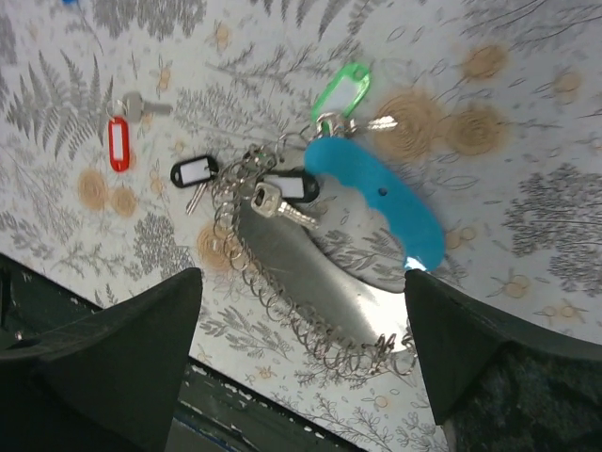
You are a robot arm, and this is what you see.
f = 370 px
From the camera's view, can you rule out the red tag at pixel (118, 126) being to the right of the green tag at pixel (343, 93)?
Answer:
yes
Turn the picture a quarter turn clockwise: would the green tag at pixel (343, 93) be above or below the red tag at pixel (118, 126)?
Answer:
below
